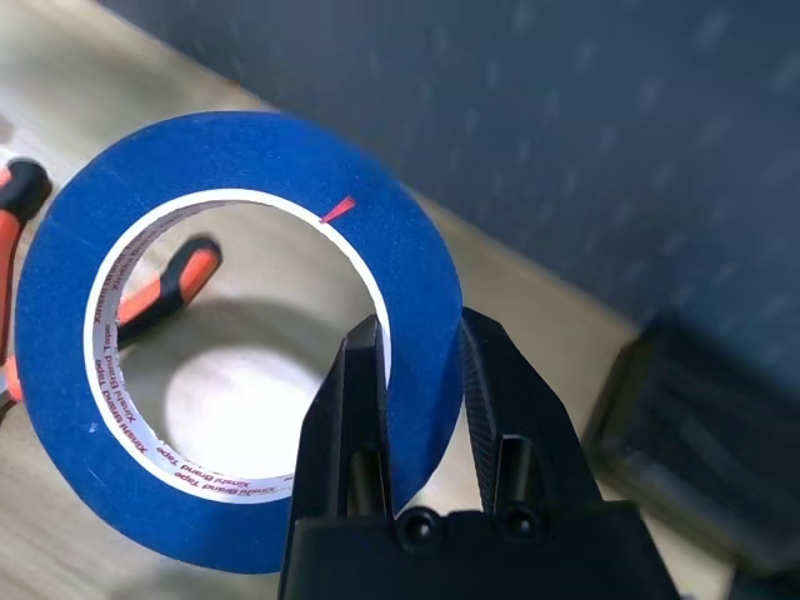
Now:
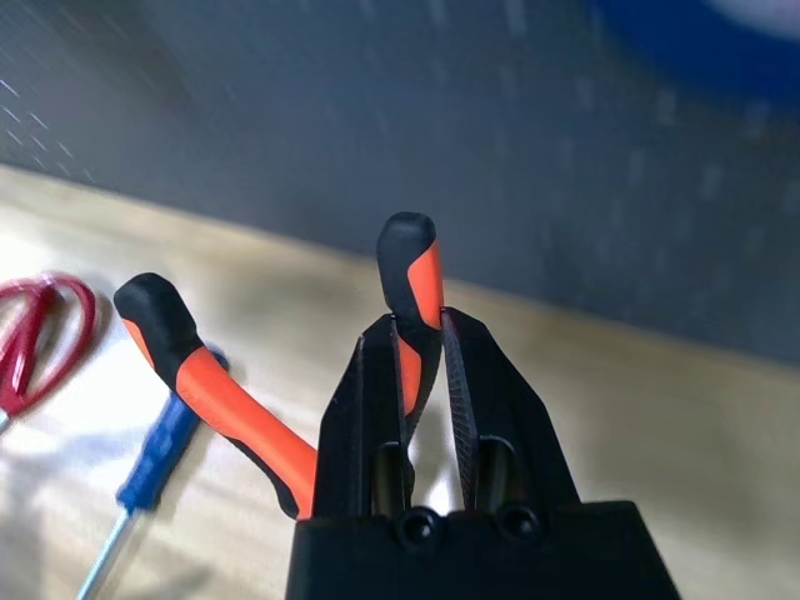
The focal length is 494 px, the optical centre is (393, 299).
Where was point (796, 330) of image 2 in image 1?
[590, 229]
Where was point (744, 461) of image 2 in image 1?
[509, 331]
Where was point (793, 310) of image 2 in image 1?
[591, 205]
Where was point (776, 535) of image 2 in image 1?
hidden
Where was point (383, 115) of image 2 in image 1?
out of view
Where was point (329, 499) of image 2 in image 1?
on the gripper
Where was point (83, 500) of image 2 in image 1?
out of view
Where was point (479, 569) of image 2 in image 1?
on the gripper
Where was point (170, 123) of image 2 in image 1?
out of view
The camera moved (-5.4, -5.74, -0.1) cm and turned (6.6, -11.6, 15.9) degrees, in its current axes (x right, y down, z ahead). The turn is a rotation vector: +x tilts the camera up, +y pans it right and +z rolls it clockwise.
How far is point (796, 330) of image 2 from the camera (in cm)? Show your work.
In image 1: (590, 229)
Lens distortion: small
Corrected for the turn = (590, 229) rotated by (-6.6, 11.6, -15.9) degrees = (690, 211)
Parallax in y = 211 - 330 = -119 px
Pixels from centre = 211 - 299 = -88 px
Depth = (focal length · move down - pixels from centre · move ahead) / parallax = (494 · (-5.74) - (-88) · (-0.1)) / (-119) = (-2835.56 - 8.8) / (-119) = -2844.36 / (-119) = 23.9 cm
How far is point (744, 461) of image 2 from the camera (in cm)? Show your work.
In image 1: (509, 331)
Lens distortion: small
Corrected for the turn = (509, 331) rotated by (-6.6, 11.6, -15.9) degrees = (635, 342)
Parallax in y = 342 - 461 = -119 px
Pixels from centre = 342 - 299 = 43 px
Depth = (focal length · move down - pixels from centre · move ahead) / parallax = (494 · (-5.74) - 43 · (-0.1)) / (-119) = (-2835.56 - (-4.3)) / (-119) = -2831.26 / (-119) = 23.8 cm
